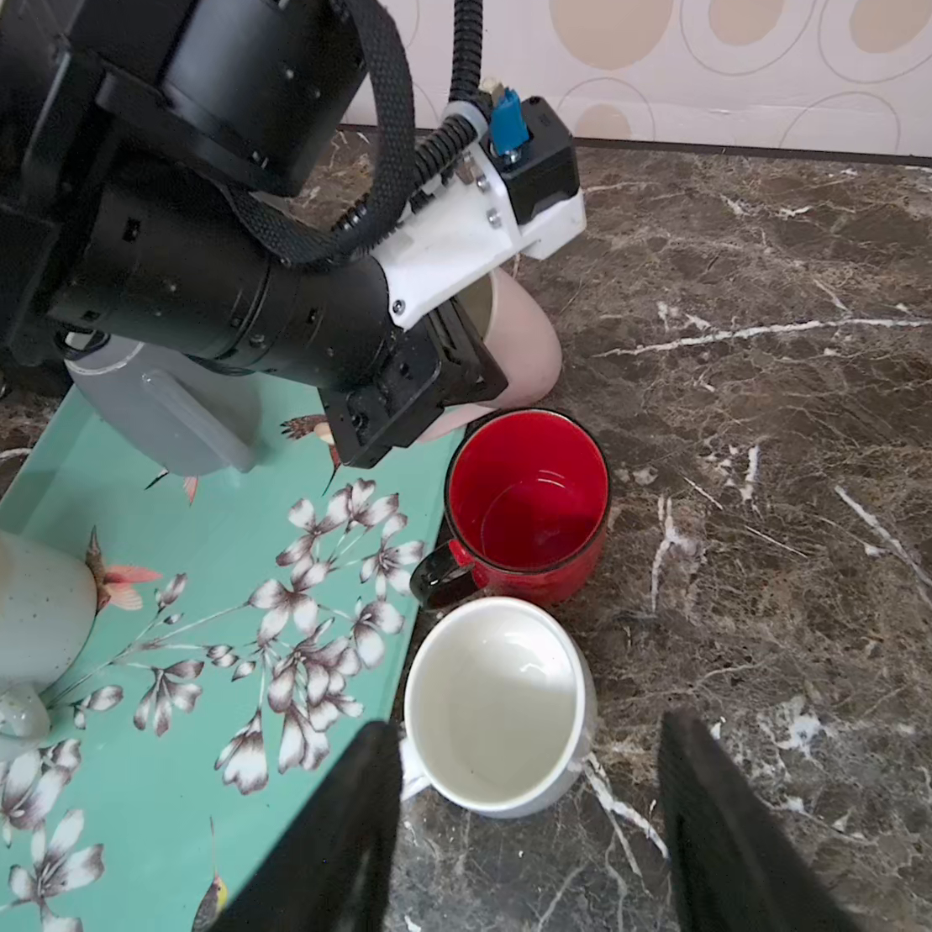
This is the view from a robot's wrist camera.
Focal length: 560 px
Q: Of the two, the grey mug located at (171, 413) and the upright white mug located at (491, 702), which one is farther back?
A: grey mug
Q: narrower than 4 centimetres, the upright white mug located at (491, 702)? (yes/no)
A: No
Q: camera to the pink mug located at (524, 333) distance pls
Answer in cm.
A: 35.0
